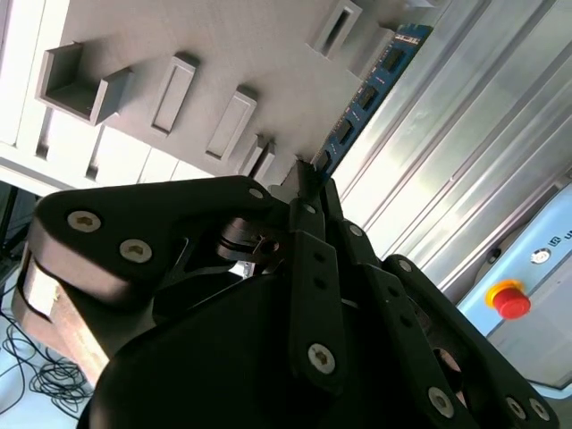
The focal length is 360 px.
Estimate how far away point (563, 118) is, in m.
0.286
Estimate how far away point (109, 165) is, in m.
0.293
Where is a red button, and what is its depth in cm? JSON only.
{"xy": [511, 303], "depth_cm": 31.7}
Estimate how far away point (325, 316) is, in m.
0.077
